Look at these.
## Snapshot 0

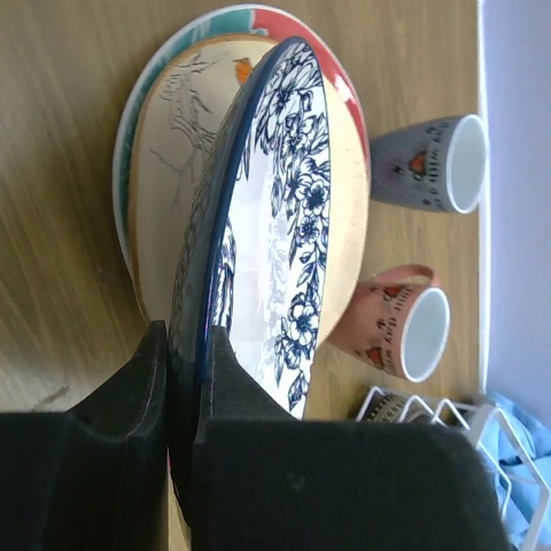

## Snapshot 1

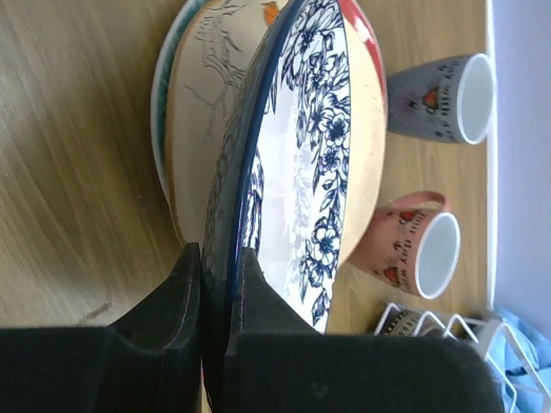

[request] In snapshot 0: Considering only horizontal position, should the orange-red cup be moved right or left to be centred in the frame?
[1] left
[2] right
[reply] [1] left
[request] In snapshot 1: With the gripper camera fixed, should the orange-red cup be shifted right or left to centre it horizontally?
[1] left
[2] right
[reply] [1] left
